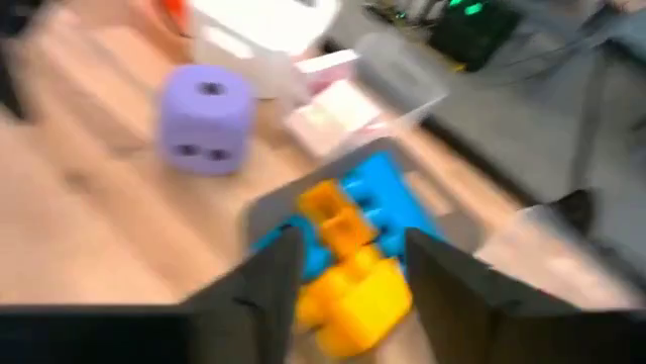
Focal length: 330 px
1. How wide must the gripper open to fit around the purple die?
about 0.078 m
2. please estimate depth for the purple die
about 0.282 m
